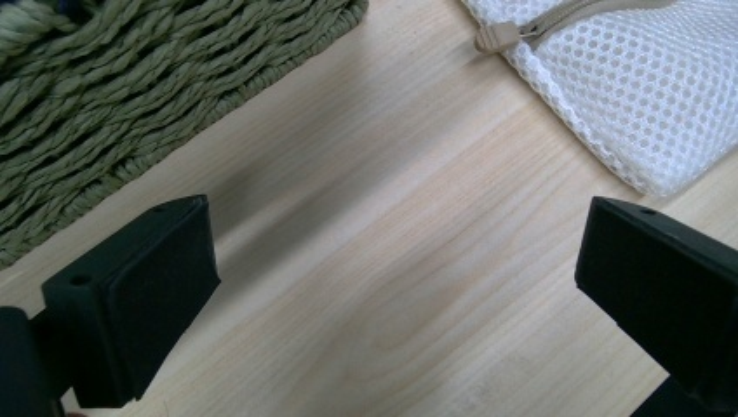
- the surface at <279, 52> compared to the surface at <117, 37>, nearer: The surface at <117, 37>
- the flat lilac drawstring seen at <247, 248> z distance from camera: No flat lilac drawstring visible
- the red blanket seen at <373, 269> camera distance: No red blanket in this image
